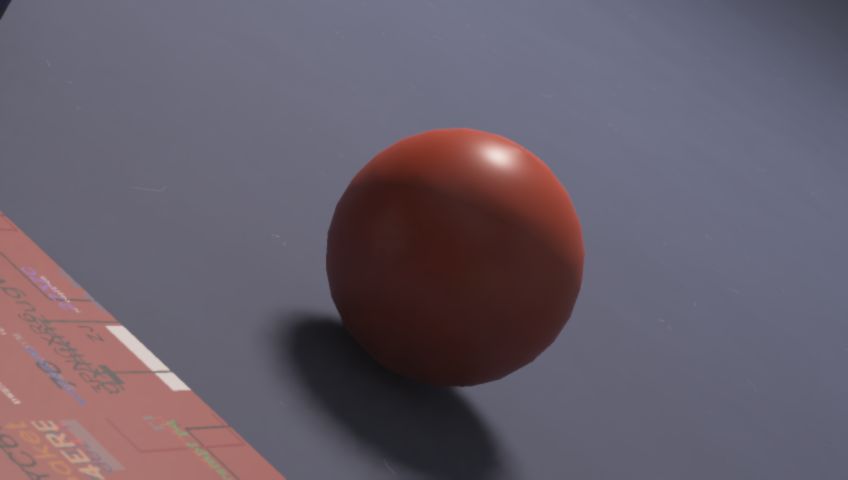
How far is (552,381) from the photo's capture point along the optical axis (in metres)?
0.533

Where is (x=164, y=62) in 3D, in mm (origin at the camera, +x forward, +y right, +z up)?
(591, -71, 49)

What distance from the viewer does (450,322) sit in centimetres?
44.7

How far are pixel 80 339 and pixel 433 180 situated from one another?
14.1 cm

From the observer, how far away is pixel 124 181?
0.487 meters

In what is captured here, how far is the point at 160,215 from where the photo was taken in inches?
18.91

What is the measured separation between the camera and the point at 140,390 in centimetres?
31.7

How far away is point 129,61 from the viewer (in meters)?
0.573

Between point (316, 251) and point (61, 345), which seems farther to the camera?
point (316, 251)

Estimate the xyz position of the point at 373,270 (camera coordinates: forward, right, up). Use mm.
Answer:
(450, -11, -6)

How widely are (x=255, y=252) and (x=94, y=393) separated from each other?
188mm

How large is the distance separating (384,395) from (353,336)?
0.016 m

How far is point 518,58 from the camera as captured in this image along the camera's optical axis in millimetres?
895

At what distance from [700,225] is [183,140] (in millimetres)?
310

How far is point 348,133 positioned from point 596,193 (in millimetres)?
143

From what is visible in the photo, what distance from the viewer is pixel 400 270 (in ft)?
1.464

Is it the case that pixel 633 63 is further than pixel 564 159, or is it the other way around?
pixel 633 63

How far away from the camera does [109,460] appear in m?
0.291

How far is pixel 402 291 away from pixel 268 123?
159 mm

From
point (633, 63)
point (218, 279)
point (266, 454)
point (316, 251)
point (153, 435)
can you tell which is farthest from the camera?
point (633, 63)

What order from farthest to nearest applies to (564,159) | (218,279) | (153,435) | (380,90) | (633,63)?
(633,63) → (564,159) → (380,90) → (218,279) → (153,435)

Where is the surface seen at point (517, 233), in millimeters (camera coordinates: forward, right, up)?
(447, 19, 1)
